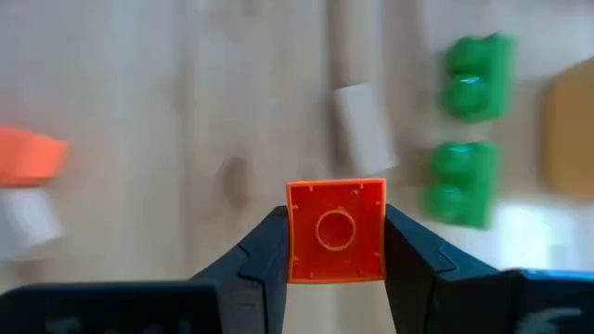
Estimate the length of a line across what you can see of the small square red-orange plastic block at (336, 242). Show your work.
Physical size ≈ 3.1 cm
Edges: (335, 180), (338, 282)
Size in the image = √((338 - 335)² + (282 - 180)²) = 102 px
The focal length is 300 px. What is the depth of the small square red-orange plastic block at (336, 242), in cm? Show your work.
Depth = focal length × physical size / size in the image = 300 × 3.1 / 102 = 9.1 cm
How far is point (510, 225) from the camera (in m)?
0.269
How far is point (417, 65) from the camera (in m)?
0.243
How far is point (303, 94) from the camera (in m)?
0.209
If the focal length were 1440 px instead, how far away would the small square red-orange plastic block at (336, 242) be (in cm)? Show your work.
Depth = focal length × physical size / size in the image = 1440 × 3.1 / 102 = 43.8 cm
